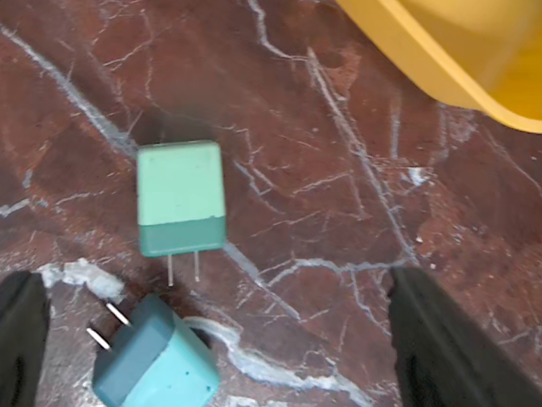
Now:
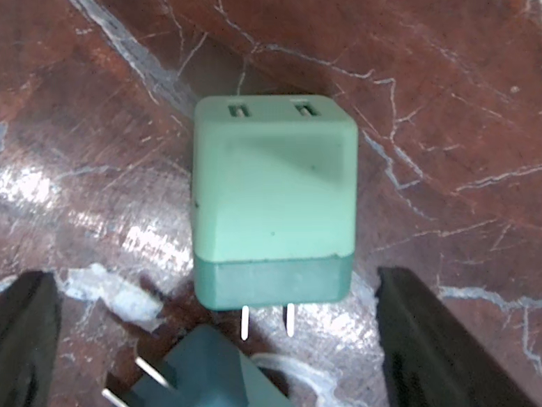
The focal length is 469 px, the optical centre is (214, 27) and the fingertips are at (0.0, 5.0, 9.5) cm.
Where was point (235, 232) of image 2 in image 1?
[157, 207]
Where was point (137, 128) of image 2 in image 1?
[105, 167]
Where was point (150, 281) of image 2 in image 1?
[116, 268]
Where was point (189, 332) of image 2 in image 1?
[140, 301]
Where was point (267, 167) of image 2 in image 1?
[173, 168]
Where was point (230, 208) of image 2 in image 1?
[154, 193]
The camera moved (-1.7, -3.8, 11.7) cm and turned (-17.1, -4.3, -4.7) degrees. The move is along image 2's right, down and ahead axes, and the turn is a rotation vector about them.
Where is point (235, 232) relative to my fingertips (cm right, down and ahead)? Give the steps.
Same point in image 1: (157, 207)
Lens distortion: small
Corrected for the turn = (157, 207) rotated by (17.1, 4.3, 4.7) degrees = (187, 55)
Shift in y = 55 - 232 = -177 px
Pixels from centre = 55 - 27 = 28 px
Depth = (focal length · move down - pixels from centre · move ahead) / shift = (469 · (-3.8) - 28 · 11.7) / (-177) = (-1782.2 - 327.6) / (-177) = -2109.8 / (-177) = 11.9 cm
Right of the camera ≈ 0.5 cm
Down from the camera ≈ 4.9 cm
Offset = (right, down, depth) - fingertips = (0.5, 4.9, 11.9) - (0.0, 5.0, 9.5) = (0.5, -0.1, 2.4) cm
Between the fingers? no
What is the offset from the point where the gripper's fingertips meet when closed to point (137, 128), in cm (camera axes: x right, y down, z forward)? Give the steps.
Same point in image 1: (105, 167)
Lens distortion: small, but non-square pixels can throw off triangulation
Depth by eye ≈ 13.4 cm
Right of the camera ≈ -2.2 cm
Down from the camera ≈ 2.7 cm
Offset = (right, down, depth) - fingertips = (-2.2, 2.7, 13.4) - (0.0, 5.0, 9.5) = (-2.2, -2.3, 3.9) cm
Between the fingers? no
